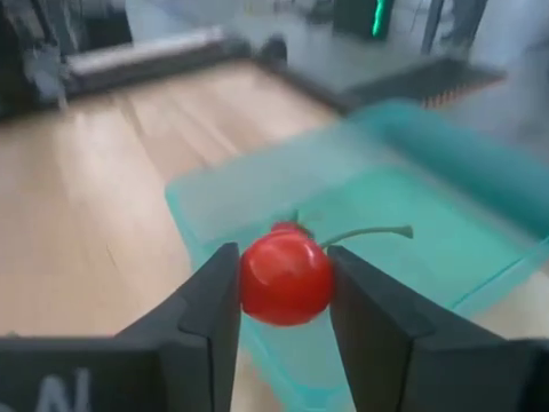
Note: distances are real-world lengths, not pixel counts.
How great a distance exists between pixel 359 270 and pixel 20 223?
1.201 ft

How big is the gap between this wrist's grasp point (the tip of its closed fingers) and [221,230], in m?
0.209

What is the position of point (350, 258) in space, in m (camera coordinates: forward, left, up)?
(0.095, -0.019, -0.013)

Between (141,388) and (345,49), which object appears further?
(345,49)

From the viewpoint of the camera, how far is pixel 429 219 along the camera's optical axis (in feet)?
1.142

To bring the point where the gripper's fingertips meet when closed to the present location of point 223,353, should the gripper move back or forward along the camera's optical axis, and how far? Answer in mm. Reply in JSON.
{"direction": "back", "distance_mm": 37}

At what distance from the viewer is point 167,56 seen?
63.0cm

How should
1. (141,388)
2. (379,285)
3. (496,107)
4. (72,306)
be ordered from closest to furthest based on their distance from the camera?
(141,388) < (379,285) < (72,306) < (496,107)

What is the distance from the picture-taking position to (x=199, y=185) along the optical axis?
276 mm

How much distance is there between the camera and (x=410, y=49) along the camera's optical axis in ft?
10.113

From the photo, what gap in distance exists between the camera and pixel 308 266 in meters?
0.094

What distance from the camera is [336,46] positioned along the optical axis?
3181 mm

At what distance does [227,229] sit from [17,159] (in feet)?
0.975

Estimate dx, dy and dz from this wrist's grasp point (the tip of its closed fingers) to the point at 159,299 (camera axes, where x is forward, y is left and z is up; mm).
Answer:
(169, 92, -53)

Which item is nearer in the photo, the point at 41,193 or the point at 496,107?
the point at 41,193

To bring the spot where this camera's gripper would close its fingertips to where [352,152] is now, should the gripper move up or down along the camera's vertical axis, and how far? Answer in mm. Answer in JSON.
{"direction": "up", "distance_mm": 71}

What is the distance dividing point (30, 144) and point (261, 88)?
32.9 cm

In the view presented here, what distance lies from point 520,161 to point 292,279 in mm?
304

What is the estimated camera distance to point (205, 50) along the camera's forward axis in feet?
2.113

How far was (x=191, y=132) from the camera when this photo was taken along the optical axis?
0.468 metres

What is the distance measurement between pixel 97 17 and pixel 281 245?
2416 mm

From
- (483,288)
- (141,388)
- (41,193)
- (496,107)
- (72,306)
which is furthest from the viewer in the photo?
(496,107)

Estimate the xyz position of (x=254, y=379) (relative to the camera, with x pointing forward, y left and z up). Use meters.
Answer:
(0.234, 0.013, -0.110)

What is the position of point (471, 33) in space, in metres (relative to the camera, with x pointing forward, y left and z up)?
(3.132, -1.624, 1.422)

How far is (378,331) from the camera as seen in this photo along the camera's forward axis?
0.071 m

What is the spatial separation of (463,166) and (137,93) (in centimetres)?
46.1

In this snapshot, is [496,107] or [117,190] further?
[496,107]
